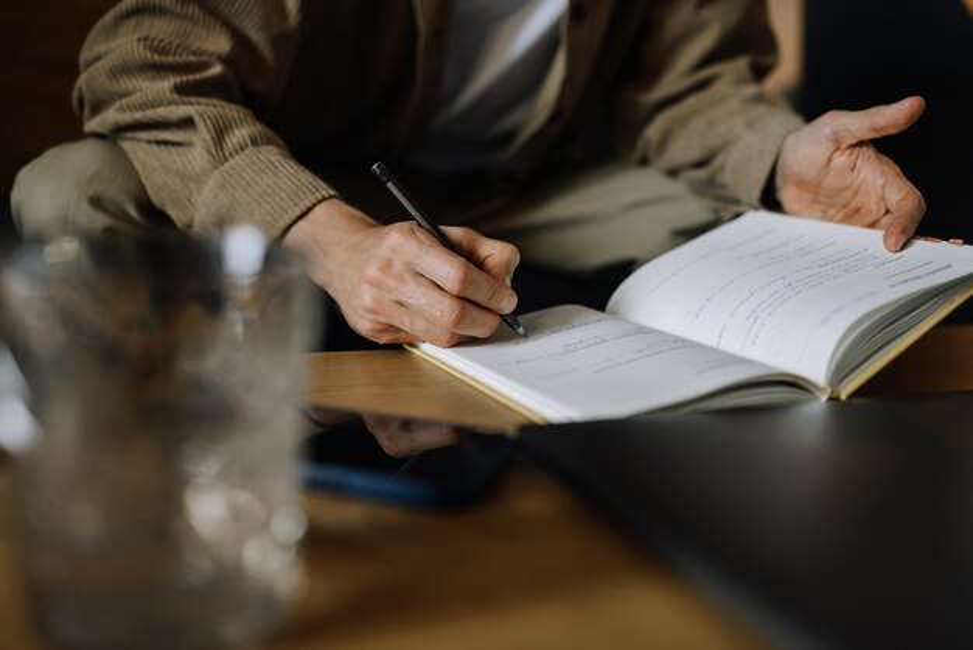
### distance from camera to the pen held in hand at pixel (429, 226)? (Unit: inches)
32.8 inches

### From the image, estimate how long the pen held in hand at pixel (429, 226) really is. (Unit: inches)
5.2 inches

